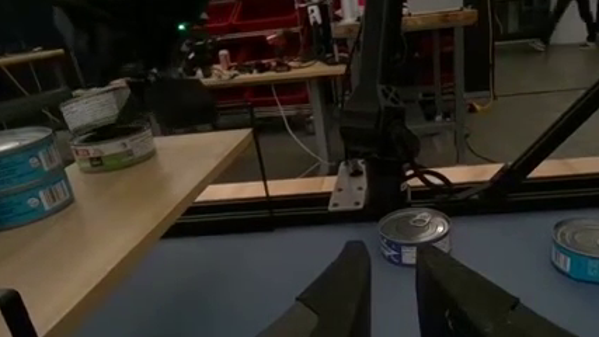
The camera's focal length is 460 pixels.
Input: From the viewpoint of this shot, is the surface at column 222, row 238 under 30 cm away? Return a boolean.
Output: False
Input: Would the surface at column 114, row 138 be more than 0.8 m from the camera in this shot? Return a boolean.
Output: False
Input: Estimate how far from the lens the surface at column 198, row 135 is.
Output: 61.1 cm
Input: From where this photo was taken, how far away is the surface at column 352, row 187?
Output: 68.0 cm
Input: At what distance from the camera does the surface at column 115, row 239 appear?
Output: 34.7 cm
